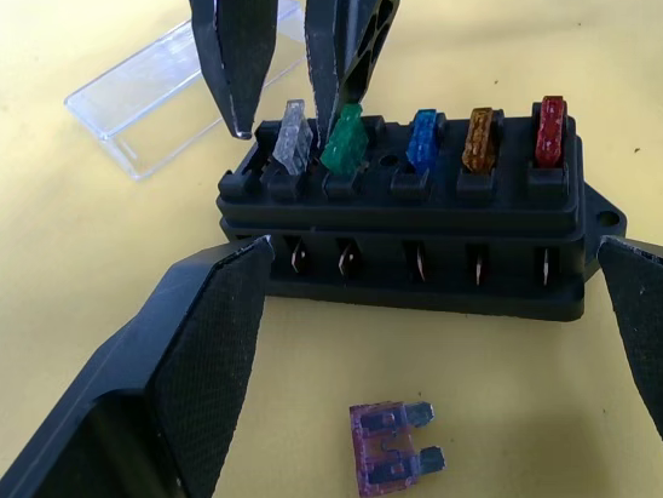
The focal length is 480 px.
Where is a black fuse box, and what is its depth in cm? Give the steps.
Position in the image: (450, 239)
Edges: (219, 184), (624, 218)
Span in the image = √((624 − 219)² + (218 − 184)²) = 406 px
Actual span ≈ 10.3 cm
Depth = focal length × actual span ÷ span in the image = 480 × 10.3 ÷ 406 = 12.2 cm
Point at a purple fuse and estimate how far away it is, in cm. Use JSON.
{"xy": [388, 465], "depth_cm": 9.8}
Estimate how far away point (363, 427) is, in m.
0.104
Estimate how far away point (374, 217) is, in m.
0.113
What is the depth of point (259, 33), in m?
0.133
